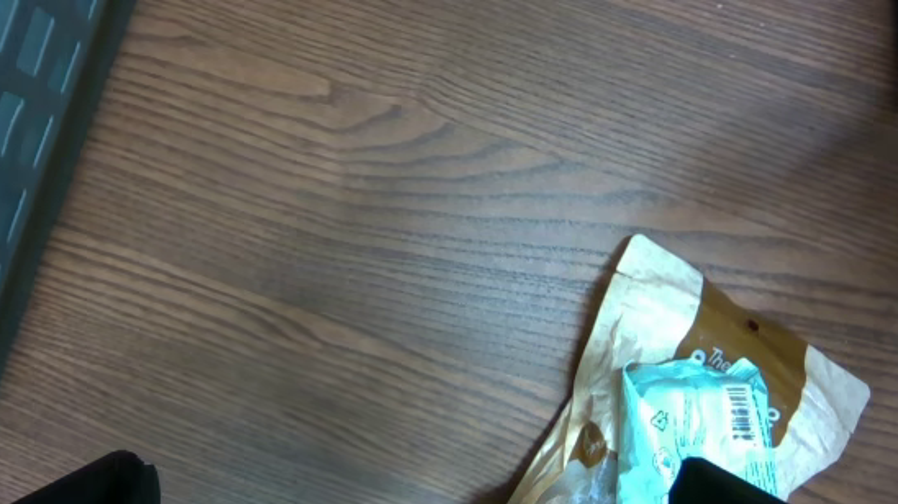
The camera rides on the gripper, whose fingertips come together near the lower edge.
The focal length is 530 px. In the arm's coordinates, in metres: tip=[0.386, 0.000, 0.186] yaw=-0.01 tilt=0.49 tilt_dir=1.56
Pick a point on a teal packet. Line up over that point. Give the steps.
Teal packet: at (693, 409)
Spot straight below the gripper: (400, 369)
Gap right in the image ≈ 0.132 m
Gap up in the image ≈ -0.012 m
Image right, in the arm's axes = (cos(yaw), sin(yaw)) = (cos(-0.01), sin(-0.01)) = (1.000, -0.010)
Image up, in the arm's axes = (-sin(yaw), cos(yaw)) = (0.010, 1.000)
Move = gap right × image right + gap up × image up = 0.132 × (1.000, -0.010) + (-0.012) × (0.010, 1.000) = (0.132, -0.013) m
Target = tip + move = (0.386, 0.000) + (0.132, -0.013) = (0.518, -0.013) m
Length of the move = √(0.132² + (-0.013)²) = 0.133 m
Already lined up (within 0.02 m)? 0.133 ≥ 0.02, so no
